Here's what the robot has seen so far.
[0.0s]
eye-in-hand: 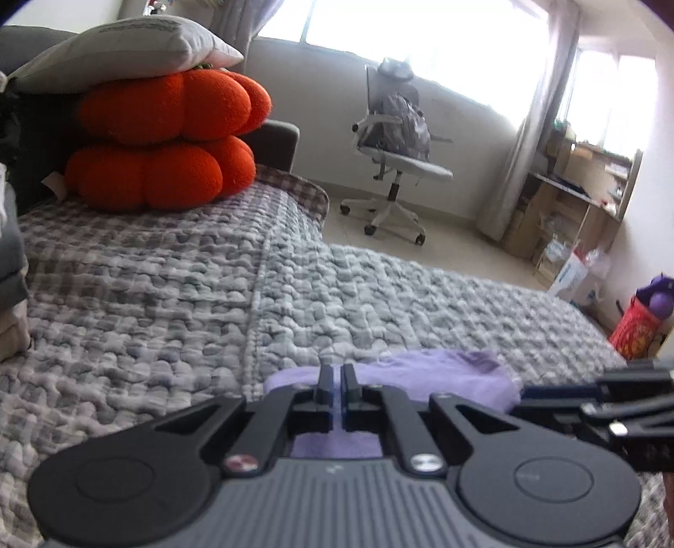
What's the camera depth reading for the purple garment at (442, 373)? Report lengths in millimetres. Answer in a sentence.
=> The camera sees the purple garment at (442, 373) at a depth of 215 millimeters.
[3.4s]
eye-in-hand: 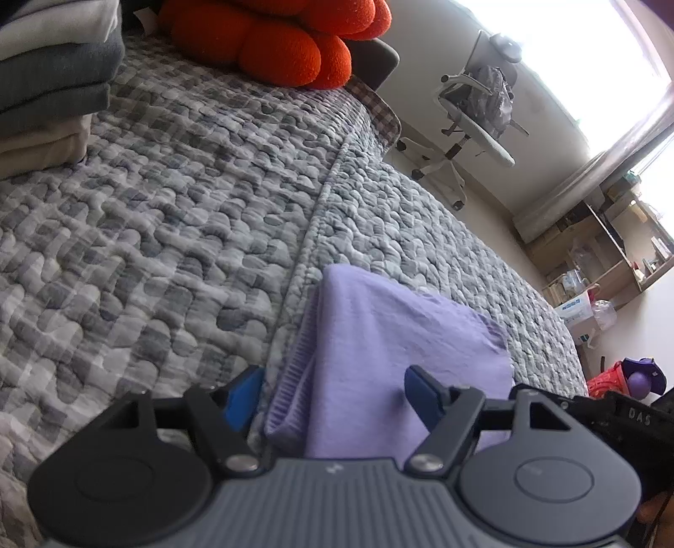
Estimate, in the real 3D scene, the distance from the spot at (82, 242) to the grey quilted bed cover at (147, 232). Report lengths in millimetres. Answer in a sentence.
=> Measured point to point, the spot at (82, 242) and the grey quilted bed cover at (147, 232) are 46 millimeters apart.
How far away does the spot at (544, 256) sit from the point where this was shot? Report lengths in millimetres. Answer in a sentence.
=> In camera coordinates, the spot at (544, 256) has a depth of 2174 millimeters.
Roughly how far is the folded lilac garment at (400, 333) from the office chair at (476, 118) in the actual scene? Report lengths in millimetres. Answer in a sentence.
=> As the crow flies, the folded lilac garment at (400, 333) to the office chair at (476, 118) is 1728 millimeters.
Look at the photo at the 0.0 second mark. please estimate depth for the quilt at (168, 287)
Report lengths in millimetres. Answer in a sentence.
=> The distance from the camera to the quilt at (168, 287) is 274 millimeters.
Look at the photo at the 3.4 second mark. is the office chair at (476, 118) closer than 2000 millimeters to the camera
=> Yes.
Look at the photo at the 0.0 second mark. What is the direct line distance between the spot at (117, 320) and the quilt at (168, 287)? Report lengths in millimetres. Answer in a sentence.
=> Measured in 3D, the distance from the spot at (117, 320) to the quilt at (168, 287) is 62 millimeters.
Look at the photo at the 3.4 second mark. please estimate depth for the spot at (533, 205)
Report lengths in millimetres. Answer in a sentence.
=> Along the camera's viewing axis, the spot at (533, 205) is 2203 millimeters out.
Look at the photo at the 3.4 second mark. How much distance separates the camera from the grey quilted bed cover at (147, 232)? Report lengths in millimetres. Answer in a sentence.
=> In camera coordinates, the grey quilted bed cover at (147, 232) has a depth of 177 millimeters.
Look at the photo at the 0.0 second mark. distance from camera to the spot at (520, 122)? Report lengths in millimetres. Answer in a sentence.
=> The depth at the spot at (520, 122) is 2034 millimeters.
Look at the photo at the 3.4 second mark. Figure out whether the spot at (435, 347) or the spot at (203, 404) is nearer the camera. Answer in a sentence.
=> The spot at (203, 404) and the spot at (435, 347) differ in depth, and the closer of them is the spot at (203, 404).
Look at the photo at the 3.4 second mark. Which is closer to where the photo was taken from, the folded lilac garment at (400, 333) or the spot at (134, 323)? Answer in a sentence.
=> Between the spot at (134, 323) and the folded lilac garment at (400, 333), the nearer to the camera turns out to be the spot at (134, 323).
